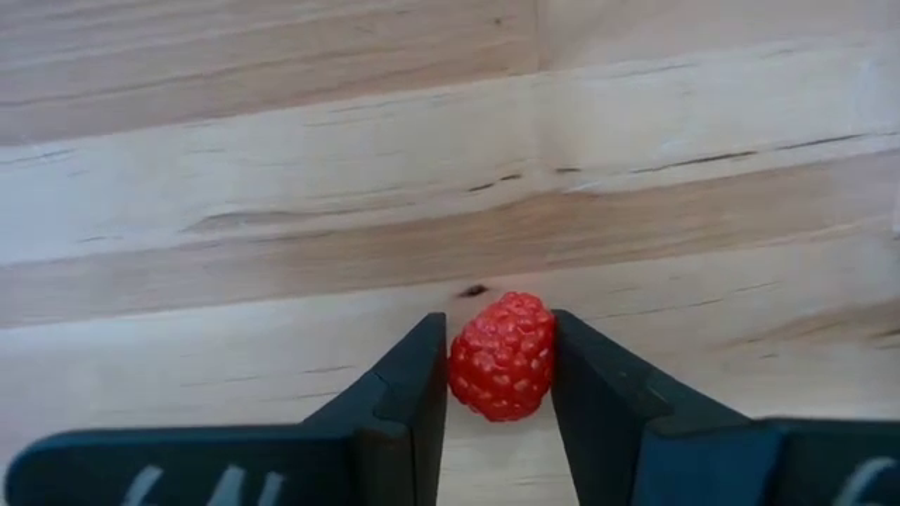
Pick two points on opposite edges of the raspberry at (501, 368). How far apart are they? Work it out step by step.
Actual size: about 2.7 cm
Edges: (499, 421), (504, 294)
Size in pixels = sqrt((504 - 499)^2 + (421 - 294)^2) = 127 px
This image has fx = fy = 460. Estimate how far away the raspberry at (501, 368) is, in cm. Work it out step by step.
Distance from the camera = focal length * actual size / size in pixels = 460 * 2.7 / 127 = 9.8 cm
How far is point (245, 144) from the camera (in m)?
0.104
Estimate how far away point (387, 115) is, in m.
0.101
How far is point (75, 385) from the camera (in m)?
0.123
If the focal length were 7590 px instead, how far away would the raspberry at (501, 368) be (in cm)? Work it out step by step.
Distance from the camera = focal length * actual size / size in pixels = 7590 * 2.7 / 127 = 161.4 cm
